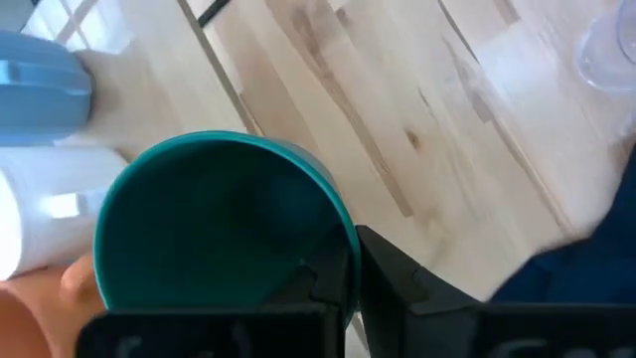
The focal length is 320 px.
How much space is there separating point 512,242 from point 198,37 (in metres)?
0.317

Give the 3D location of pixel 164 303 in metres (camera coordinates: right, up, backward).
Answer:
(-0.053, -0.041, -0.109)

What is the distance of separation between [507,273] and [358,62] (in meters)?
0.253

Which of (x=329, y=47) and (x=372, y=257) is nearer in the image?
(x=372, y=257)

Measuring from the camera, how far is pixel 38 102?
0.223 meters

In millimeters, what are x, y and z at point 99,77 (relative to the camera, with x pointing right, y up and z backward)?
(-181, 86, -261)

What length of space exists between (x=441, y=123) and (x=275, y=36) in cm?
20.3

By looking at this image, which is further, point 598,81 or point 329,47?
point 329,47

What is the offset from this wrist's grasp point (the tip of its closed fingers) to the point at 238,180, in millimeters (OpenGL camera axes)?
(-46, 20, -33)

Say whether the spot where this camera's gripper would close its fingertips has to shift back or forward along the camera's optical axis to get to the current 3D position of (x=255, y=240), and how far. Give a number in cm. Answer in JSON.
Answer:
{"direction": "forward", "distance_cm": 4.2}

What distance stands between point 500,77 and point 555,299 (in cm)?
19.9

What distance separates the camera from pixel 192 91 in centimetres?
22.8

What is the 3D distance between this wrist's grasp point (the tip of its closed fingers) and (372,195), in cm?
23.7

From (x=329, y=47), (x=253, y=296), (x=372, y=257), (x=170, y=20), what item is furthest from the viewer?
(x=329, y=47)

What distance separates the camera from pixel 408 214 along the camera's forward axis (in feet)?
1.086

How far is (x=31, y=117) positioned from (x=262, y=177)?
200mm

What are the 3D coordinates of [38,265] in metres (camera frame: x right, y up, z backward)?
(-0.178, -0.052, -0.200)

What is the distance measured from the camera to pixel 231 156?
129 millimetres

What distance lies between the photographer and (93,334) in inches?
1.41

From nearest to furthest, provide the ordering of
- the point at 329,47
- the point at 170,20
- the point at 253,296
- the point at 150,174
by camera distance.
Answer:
the point at 150,174 < the point at 253,296 < the point at 170,20 < the point at 329,47

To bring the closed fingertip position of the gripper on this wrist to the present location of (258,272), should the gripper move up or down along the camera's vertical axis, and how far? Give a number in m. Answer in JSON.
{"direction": "down", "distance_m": 0.021}

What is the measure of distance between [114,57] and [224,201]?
0.195 meters

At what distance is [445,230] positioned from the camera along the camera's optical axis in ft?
1.049

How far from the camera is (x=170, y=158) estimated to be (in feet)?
0.319

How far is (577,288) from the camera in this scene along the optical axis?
263 millimetres

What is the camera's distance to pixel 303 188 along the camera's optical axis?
146 millimetres

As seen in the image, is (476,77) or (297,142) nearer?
(476,77)
